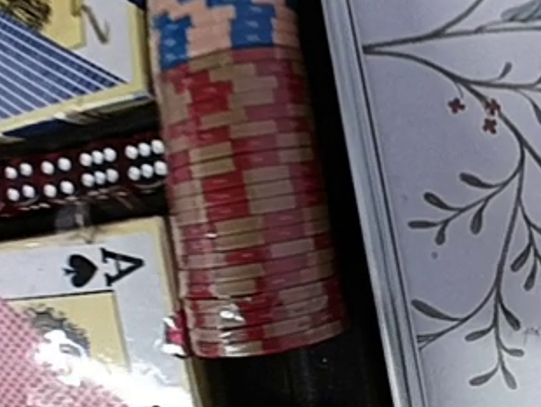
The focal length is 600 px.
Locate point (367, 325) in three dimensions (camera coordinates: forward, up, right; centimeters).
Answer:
(13.5, -2.9, 2.2)

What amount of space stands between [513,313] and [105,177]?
0.120 m

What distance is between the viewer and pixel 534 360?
14.9 centimetres

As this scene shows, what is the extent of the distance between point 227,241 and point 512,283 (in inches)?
3.09

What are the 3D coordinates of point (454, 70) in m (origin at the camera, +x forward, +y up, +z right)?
(0.155, 0.036, 0.050)

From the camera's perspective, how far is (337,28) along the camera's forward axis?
0.434ft

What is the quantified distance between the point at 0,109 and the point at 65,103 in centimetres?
2.7

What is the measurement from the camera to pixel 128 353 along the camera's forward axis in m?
0.160

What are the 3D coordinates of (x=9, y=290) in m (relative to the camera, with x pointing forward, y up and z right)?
(0.174, -0.028, -0.082)

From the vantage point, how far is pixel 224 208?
0.425 ft

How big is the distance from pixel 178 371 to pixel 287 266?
0.163 ft

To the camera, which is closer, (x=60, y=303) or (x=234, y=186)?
(x=234, y=186)

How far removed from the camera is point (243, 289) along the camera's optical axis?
0.129m

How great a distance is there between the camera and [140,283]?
0.519 feet

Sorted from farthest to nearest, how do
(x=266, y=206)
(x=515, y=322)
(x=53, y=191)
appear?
(x=53, y=191) → (x=515, y=322) → (x=266, y=206)

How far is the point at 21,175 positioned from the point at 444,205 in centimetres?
12.8

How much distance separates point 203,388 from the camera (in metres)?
0.155

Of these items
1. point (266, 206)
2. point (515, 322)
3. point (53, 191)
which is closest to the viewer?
point (266, 206)

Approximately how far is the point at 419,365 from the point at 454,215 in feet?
0.143

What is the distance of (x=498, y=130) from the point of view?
15.1 centimetres

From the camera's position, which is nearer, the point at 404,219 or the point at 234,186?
the point at 234,186

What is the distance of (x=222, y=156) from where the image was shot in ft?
0.425
